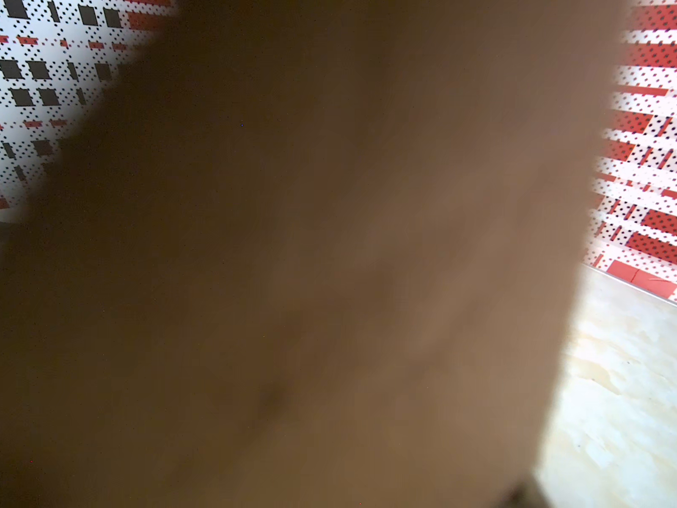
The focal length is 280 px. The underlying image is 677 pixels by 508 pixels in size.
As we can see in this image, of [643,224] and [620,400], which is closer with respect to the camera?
[620,400]

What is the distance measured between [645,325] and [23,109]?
0.85 metres

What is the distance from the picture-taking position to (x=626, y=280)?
0.44 m

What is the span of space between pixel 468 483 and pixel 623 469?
0.23m

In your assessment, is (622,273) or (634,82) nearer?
(634,82)

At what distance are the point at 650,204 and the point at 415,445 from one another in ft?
1.72

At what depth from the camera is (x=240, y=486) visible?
4.1cm

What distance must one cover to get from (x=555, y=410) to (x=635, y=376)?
0.336 ft

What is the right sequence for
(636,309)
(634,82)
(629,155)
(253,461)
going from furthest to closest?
1. (629,155)
2. (634,82)
3. (636,309)
4. (253,461)

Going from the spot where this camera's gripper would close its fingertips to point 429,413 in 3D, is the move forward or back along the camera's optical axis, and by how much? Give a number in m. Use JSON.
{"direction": "back", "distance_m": 0.037}

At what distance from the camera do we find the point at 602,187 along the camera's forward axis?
434 mm

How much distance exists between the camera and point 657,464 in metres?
0.21

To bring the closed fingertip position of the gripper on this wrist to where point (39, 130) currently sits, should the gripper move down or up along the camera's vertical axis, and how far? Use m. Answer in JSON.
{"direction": "up", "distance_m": 0.230}

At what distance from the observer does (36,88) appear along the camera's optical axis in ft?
1.28

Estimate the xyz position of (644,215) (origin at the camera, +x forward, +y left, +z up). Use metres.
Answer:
(0.412, -0.411, 0.049)

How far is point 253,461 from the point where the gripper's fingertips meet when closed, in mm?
58

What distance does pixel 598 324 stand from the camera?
322 mm

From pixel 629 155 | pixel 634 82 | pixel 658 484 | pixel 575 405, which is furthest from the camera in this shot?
pixel 629 155

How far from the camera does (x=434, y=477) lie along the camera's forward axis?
6.6 centimetres

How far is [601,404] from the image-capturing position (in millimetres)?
245

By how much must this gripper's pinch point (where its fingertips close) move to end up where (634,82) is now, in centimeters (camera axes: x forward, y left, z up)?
(28.3, -37.6, 25.0)

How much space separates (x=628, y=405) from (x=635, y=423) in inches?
0.61

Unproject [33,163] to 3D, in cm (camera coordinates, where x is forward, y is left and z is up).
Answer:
(42.4, 49.4, 13.6)

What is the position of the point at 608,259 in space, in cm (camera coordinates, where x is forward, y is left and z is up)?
(45.2, -40.0, -0.8)

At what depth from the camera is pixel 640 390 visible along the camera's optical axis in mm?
261

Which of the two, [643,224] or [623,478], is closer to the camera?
[623,478]

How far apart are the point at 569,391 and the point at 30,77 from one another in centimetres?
74.4
